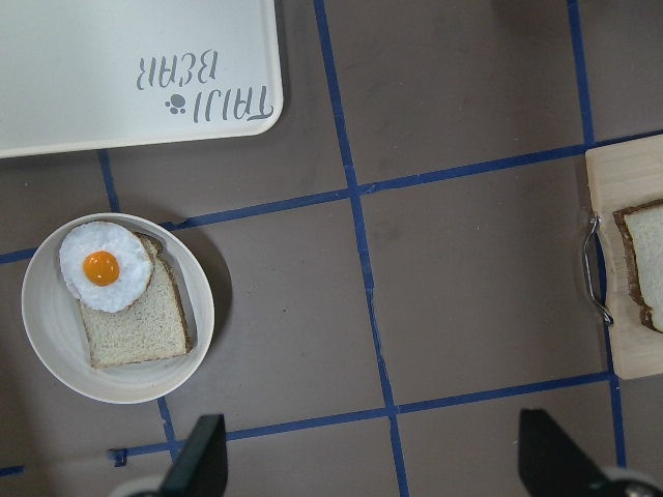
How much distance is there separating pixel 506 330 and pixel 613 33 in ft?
1.01

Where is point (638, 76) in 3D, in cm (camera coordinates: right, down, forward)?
(29.3, -16.6, 46.0)

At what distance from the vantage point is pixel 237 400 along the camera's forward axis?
1.715ft

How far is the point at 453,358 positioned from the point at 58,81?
491 mm

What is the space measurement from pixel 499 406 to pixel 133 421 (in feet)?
1.31

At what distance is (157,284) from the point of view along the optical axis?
488mm

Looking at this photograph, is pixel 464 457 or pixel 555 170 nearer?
pixel 555 170

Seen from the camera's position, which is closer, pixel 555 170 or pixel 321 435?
pixel 555 170

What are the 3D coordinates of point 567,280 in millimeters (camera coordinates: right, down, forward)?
(238, 32, 492)

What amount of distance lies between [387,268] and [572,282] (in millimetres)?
189

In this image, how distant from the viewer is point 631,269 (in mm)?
467

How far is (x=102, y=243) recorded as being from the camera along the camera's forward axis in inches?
18.74

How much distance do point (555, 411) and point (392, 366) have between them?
181 mm

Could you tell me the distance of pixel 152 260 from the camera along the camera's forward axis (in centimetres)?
48.3

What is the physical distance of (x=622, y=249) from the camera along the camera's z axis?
47.1 centimetres

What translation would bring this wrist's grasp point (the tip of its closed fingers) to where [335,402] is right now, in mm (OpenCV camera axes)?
(-10, 108, 359)

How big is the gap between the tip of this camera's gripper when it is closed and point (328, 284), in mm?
341

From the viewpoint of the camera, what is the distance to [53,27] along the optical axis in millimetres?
470

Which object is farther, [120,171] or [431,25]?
[120,171]

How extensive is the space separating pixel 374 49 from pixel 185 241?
27.0 centimetres

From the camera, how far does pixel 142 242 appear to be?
0.48 metres

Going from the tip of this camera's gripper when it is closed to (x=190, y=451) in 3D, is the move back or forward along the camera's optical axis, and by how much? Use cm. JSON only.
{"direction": "back", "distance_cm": 3.8}

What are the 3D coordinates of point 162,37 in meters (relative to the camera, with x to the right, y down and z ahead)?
(-0.167, -0.205, 0.468)

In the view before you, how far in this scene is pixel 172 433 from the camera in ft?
1.74

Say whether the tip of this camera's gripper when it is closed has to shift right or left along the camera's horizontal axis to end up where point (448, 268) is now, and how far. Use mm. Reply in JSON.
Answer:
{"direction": "right", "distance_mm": 105}
